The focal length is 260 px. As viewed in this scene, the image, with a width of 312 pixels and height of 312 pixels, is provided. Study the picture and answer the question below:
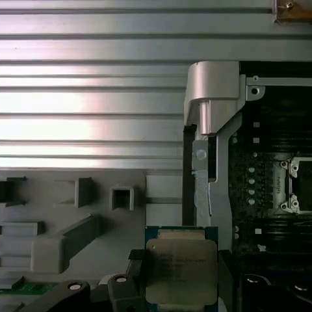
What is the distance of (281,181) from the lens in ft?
1.087

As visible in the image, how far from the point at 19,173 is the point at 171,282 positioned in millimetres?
307

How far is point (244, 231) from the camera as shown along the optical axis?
330 millimetres

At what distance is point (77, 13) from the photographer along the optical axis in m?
0.391

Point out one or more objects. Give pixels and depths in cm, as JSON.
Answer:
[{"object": "cpu", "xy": [180, 268], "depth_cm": 15.0}, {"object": "holder", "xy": [57, 222], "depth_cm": 36.3}]

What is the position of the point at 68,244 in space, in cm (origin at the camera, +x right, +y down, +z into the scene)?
(-7.9, 8.0, 23.4)

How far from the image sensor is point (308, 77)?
19.2cm

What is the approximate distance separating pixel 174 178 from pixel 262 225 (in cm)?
13.1

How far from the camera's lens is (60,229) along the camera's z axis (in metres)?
0.362

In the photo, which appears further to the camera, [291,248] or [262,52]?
[262,52]

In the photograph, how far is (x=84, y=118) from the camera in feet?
1.240

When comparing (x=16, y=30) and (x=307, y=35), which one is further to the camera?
(x=16, y=30)

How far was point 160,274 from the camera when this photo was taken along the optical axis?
0.151m

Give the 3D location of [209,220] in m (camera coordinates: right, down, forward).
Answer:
(0.040, 0.049, 0.194)

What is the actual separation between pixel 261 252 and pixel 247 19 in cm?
33.0

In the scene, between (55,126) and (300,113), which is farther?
(55,126)

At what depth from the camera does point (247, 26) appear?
0.372 metres

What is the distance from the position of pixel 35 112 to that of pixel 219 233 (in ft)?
1.051
